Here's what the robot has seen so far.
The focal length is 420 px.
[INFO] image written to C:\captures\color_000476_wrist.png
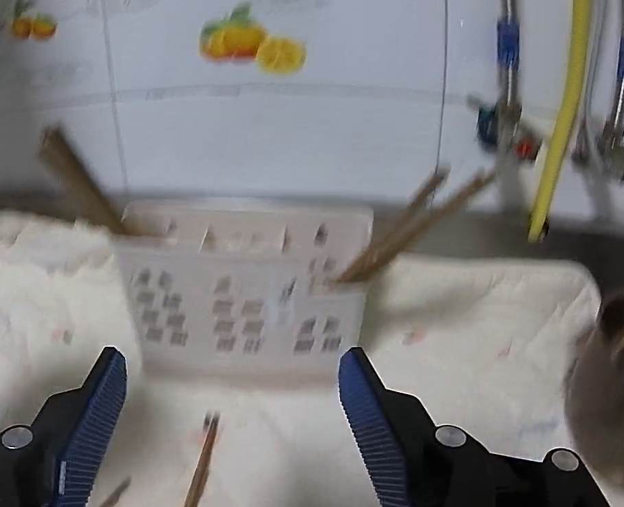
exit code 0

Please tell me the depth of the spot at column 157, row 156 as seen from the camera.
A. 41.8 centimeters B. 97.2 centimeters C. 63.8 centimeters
A

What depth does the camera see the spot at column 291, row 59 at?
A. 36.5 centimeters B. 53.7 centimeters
A

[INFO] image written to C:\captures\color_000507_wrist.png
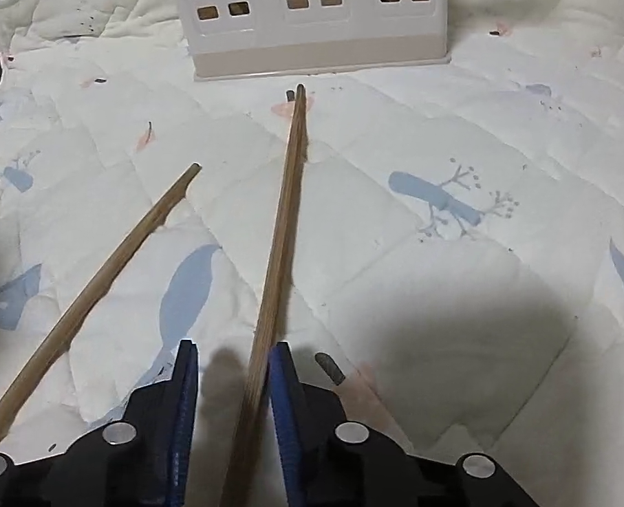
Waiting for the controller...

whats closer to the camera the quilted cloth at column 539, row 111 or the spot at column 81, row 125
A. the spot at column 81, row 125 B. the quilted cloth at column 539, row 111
B

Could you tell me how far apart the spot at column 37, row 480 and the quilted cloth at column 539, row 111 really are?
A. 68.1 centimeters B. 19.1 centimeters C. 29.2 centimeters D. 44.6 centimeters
C

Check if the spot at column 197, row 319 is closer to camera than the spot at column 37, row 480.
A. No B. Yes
A

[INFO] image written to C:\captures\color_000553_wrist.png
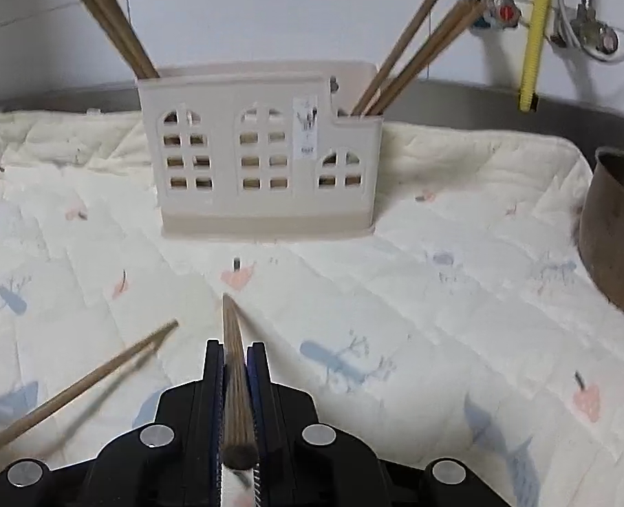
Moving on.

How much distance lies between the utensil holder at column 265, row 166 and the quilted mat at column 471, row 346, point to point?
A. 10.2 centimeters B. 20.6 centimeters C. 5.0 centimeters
B

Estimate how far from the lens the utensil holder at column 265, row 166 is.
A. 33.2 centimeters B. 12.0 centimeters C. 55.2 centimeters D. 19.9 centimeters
A

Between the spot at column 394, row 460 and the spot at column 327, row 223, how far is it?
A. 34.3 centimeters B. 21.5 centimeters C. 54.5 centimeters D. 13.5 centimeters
B

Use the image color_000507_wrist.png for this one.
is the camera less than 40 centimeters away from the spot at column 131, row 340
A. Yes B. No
A

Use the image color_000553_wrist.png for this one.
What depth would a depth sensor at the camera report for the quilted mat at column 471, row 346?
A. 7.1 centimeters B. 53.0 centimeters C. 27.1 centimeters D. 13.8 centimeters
C

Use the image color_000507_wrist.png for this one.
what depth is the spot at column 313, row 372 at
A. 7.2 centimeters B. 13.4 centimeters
B

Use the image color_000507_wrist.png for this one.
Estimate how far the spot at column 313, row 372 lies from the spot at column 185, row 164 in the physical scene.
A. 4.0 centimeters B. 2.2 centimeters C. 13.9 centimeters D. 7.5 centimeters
C

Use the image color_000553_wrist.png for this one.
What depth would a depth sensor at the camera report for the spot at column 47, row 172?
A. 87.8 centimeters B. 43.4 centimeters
B

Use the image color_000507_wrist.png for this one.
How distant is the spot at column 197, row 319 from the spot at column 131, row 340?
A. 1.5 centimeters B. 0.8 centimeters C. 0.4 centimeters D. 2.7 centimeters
D

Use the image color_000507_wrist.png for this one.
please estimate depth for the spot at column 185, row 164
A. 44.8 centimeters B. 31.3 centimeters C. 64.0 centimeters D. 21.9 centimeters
D

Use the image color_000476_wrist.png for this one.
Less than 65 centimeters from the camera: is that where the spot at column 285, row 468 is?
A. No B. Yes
B

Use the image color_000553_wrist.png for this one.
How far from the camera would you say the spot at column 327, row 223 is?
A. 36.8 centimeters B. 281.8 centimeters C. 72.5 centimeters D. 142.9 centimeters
A

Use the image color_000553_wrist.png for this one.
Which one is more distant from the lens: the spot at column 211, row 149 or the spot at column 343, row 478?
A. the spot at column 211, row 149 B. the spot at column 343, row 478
A

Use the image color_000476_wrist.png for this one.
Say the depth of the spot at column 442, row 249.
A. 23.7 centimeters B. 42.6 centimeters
B

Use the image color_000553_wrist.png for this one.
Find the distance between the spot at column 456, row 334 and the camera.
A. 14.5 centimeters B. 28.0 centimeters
B

